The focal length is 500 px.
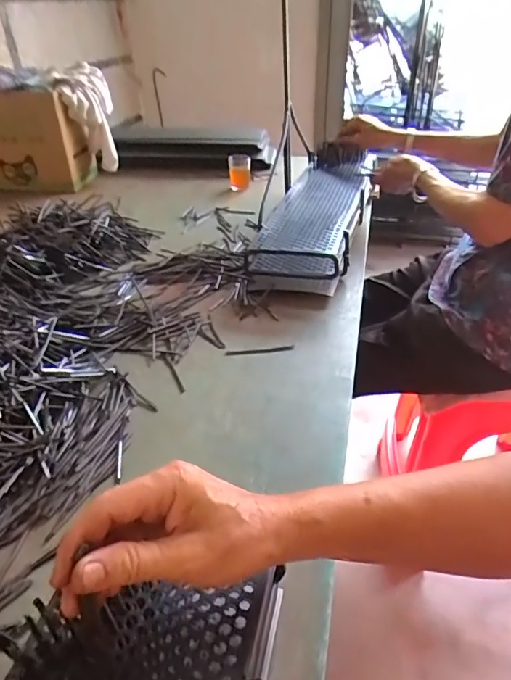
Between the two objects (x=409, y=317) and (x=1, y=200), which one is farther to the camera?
(x=1, y=200)

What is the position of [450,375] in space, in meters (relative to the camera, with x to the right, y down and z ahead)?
(0.319, 0.059, 0.817)

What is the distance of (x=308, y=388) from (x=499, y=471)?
0.321m

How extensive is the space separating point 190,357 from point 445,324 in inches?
16.61

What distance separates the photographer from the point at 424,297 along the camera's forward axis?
90.2 cm

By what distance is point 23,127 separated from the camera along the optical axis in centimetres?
127.1

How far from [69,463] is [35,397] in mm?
113

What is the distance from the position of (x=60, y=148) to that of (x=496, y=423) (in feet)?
3.964

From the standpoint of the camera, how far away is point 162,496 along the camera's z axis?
27.0 centimetres

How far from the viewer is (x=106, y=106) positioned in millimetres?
1299

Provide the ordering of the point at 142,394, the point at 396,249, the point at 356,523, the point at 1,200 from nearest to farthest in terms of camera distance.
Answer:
the point at 356,523
the point at 142,394
the point at 1,200
the point at 396,249

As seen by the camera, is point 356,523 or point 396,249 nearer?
point 356,523

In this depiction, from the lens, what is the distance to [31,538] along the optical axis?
0.465 meters

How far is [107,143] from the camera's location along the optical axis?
1.355 metres

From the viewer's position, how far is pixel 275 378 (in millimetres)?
648

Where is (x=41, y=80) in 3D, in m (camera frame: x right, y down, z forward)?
(-0.517, -0.630, 1.207)

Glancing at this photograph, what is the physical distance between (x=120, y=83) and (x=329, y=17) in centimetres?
94.1

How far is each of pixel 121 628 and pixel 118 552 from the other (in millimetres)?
99

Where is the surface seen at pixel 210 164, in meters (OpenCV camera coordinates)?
(-0.128, -0.502, 1.427)

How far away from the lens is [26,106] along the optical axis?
1249 millimetres

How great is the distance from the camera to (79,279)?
0.902 metres

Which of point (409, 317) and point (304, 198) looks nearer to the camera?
point (409, 317)

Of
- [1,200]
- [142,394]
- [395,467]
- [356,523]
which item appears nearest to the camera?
[356,523]
